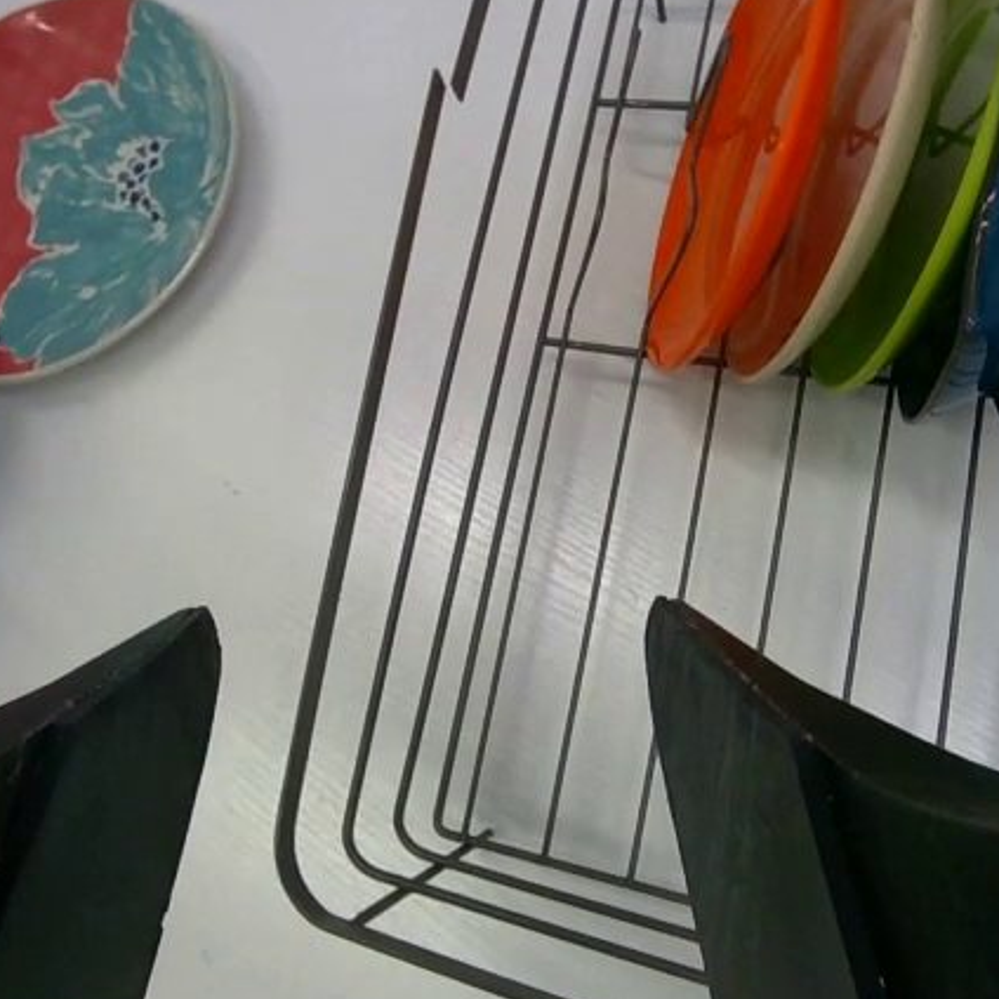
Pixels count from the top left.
Along the approach axis, how far is the lime green plate at pixel [913, 272] ahead of the jaws? (Unit: centimeters) No need to be exact. Don't use digits.

twelve centimetres

How far left or right of the fingertips is the orange plate at pixel [759, 118]? (Unit: centimeters) No need to be exact. Don't use digits.

right by nine centimetres

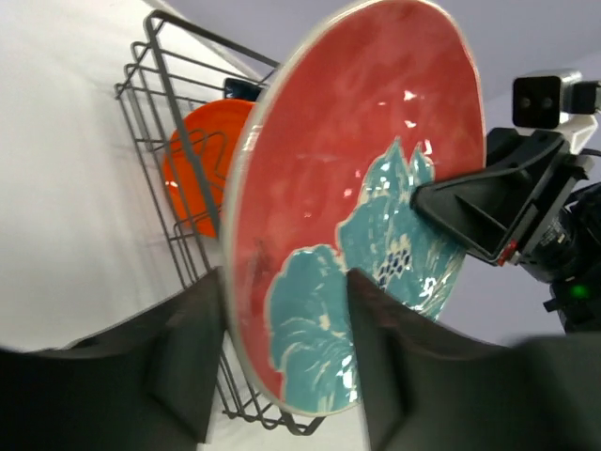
Along the approach axis, how far is the orange plate at pixel [220, 119] ahead of the jaws? (Unit: centimeters) No need to be exact. Don't use digits.

twenty-six centimetres

How far left or right of the fingertips is the orange plate at pixel [220, 119]? (Unit: centimeters) No need to be exact. Don't use digits.

left by eight centimetres

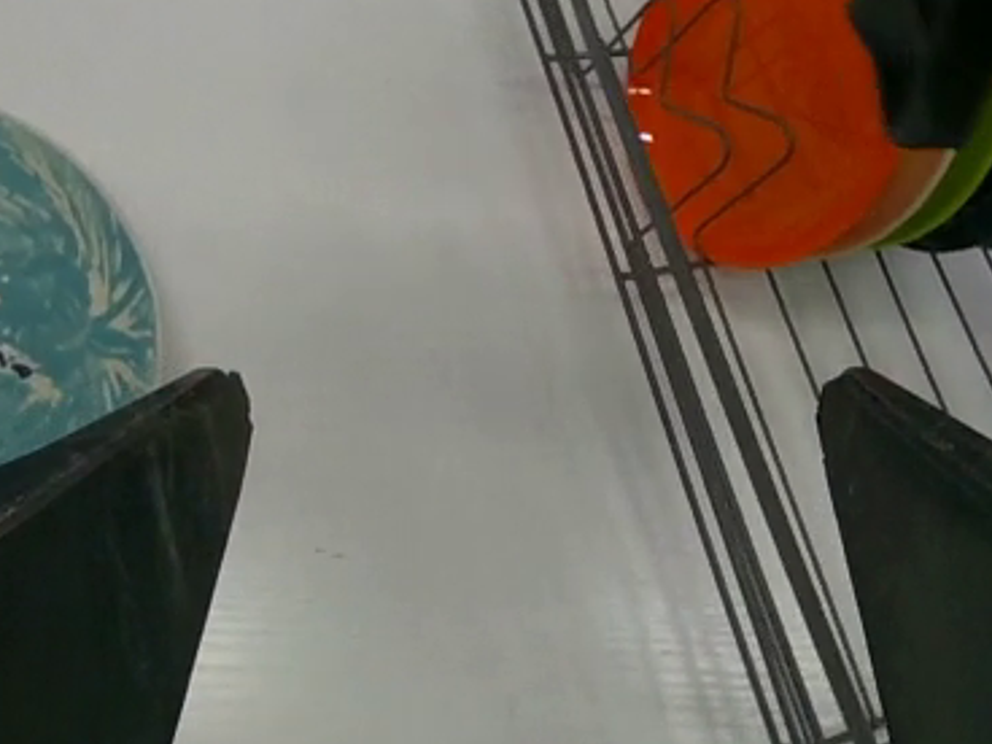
Along the approach axis, how far is the orange plate at pixel [753, 71] ahead of the jaws? (Unit: centimeters) No need to be exact. Don't use digits.

twenty-five centimetres

How far left or right of the fingertips is the orange plate at pixel [753, 71]? (Unit: centimeters) No need to be exact. Don't use digits.

right by eight centimetres

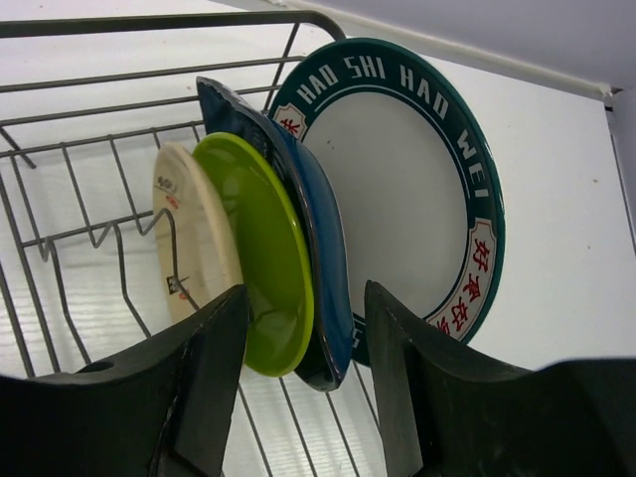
Along the approach axis, how far is the lime green plate at pixel [263, 221] ahead of the jaws? (Unit: centimeters) No need to be exact. Don't use digits.

five centimetres

How far left or right of the fingertips is the lime green plate at pixel [263, 221]? (Unit: centimeters) No need to be exact. Don't use digits.

left by two centimetres

